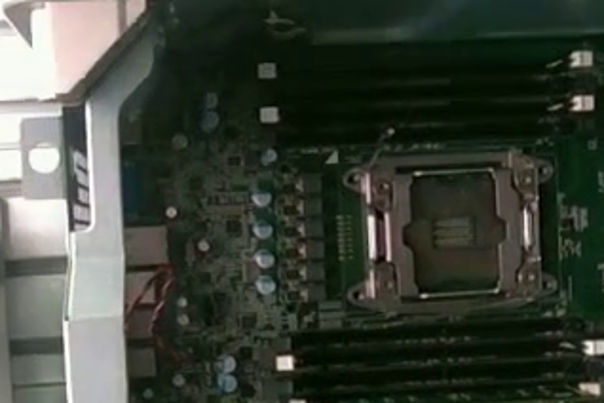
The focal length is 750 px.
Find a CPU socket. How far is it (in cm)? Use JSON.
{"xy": [454, 217], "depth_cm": 35.8}
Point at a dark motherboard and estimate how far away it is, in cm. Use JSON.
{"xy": [432, 280], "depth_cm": 35.8}
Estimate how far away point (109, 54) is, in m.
0.211
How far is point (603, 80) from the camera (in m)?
0.361
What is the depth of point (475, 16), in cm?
32.1
